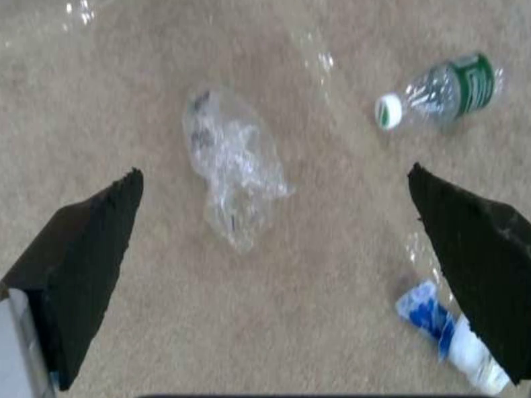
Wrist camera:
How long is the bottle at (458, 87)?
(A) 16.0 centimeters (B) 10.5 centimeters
(A)
